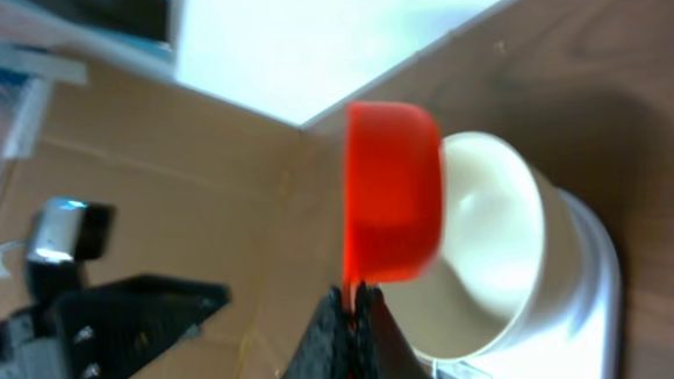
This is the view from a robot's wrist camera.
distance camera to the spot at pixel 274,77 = 80 centimetres
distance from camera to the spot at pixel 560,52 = 35 centimetres
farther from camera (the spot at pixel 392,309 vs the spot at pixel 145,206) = The spot at pixel 145,206
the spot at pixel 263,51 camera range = 70 centimetres
